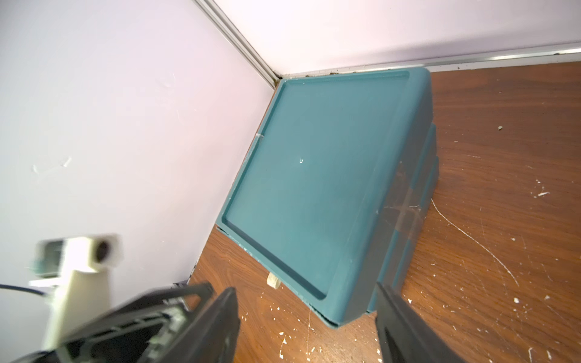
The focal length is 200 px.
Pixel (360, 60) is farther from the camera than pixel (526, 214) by 21.9 cm.
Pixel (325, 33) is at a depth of 46.4 cm.
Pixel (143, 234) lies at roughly 55.7 cm from the camera.
